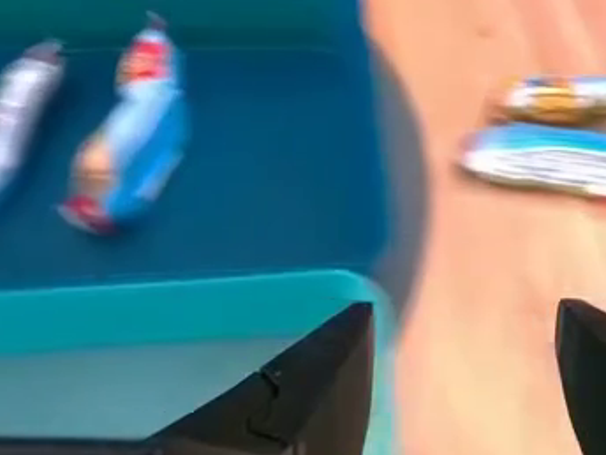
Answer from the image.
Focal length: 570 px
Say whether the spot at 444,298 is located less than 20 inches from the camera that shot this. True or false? True.
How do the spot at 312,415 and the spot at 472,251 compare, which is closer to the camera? spot at 312,415
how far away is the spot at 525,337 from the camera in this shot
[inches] 11.0
